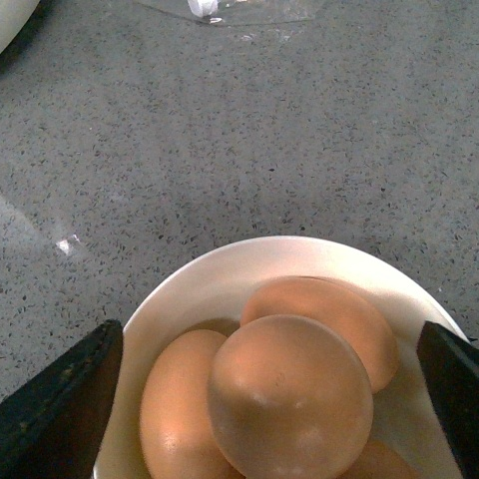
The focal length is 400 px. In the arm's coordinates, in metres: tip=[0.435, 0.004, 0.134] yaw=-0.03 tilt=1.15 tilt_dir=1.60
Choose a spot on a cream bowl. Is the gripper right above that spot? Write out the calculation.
Cream bowl: at (202, 289)
Where the gripper would land: (263, 333)
Error right in the image: about -0.023 m
Error up in the image: about 0.029 m
Image right, in the arm's axes = (cos(yaw), sin(yaw)) = (cos(-0.03), sin(-0.03)) = (1.000, -0.030)
Image up, in the arm's axes = (-sin(yaw), cos(yaw)) = (0.030, 1.000)
Move = error right * image right + error up * image up = -0.023 * (1.000, -0.030) + 0.029 * (0.030, 1.000) = (-0.022, 0.030) m
Goal = tip + move = (0.435, 0.004) + (-0.022, 0.030) = (0.413, 0.034) m
Length of the move = sqrt((-0.022)^2 + 0.030^2) = 0.037 m
Lined up (within 0.02 m)? 0.037 >= 0.02, so no
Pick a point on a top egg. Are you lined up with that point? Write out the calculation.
Top egg: at (291, 393)
Where the gripper would land: (263, 333)
Error right in the image: about 0.006 m
Error up in the image: about -0.017 m
Image right, in the arm's axes = (cos(yaw), sin(yaw)) = (cos(-0.03), sin(-0.03)) = (1.000, -0.030)
Image up, in the arm's axes = (-sin(yaw), cos(yaw)) = (0.030, 1.000)
Move = error right * image right + error up * image up = 0.006 * (1.000, -0.030) + (-0.017) * (0.030, 1.000) = (0.005, -0.017) m
Goal = tip + move = (0.435, 0.004) + (0.005, -0.017) = (0.440, -0.013) m
Length of the move = sqrt(0.005^2 + (-0.017)^2) = 0.018 m
Lined up (within 0.02 m)? 0.018 < 0.02, so yes
